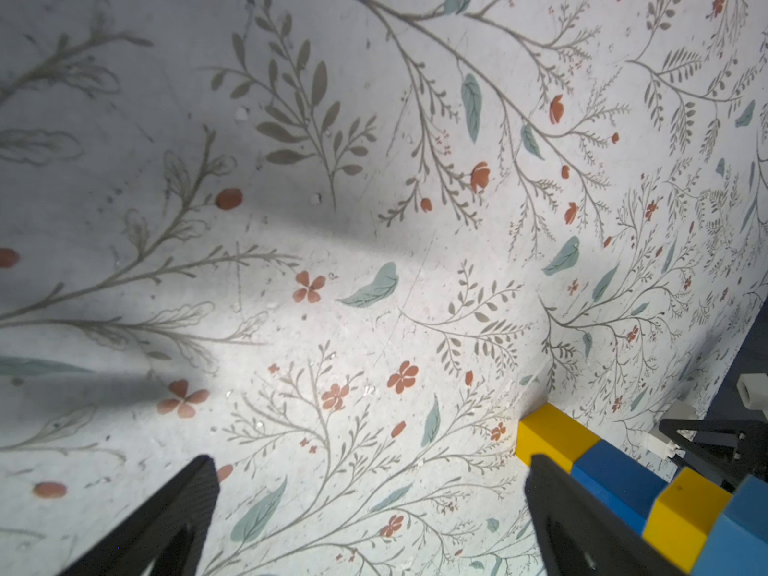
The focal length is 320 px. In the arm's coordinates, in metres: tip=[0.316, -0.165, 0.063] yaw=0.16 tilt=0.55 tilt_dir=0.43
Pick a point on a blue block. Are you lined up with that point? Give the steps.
Blue block: pixel (607, 463)
Spot straight below the gripper: (311, 385)
Error right in the image ≈ 0.165 m
Error up in the image ≈ -0.079 m
Image right, in the arm's axes = (cos(yaw), sin(yaw)) = (cos(0.16), sin(0.16)) = (0.987, 0.159)
Image up, in the arm's axes = (-sin(yaw), cos(yaw)) = (-0.159, 0.987)
Move = error right * image right + error up * image up = 0.165 * (0.987, 0.159) + (-0.079) * (-0.159, 0.987) = (0.175, -0.052) m
New position = tip + move = (0.316, -0.165) + (0.175, -0.052) = (0.491, -0.217) m
Length of the move = sqrt(0.175^2 + (-0.052)^2) = 0.183 m
Lined up (within 0.02 m)? 0.183 >= 0.02, so no
